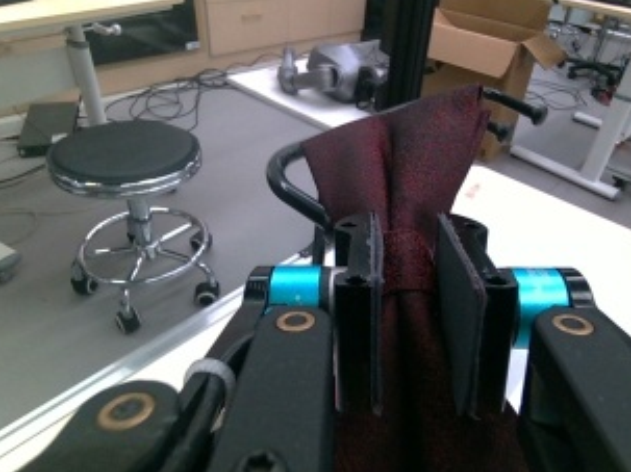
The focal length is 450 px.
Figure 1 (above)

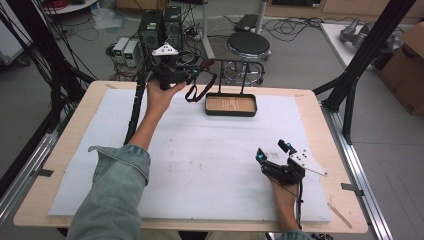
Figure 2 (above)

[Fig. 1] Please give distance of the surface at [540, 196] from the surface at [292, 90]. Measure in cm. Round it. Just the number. 198
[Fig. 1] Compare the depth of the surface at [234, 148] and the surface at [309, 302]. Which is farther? surface at [234, 148]
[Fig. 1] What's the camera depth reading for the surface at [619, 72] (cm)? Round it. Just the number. 283
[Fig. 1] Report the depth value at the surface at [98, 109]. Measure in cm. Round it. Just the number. 169
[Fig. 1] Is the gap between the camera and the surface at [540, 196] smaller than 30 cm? No.
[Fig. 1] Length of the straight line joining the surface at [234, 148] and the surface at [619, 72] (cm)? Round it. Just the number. 266
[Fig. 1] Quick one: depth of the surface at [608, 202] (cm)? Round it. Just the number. 173
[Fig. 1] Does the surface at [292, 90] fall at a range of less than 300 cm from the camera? Yes.
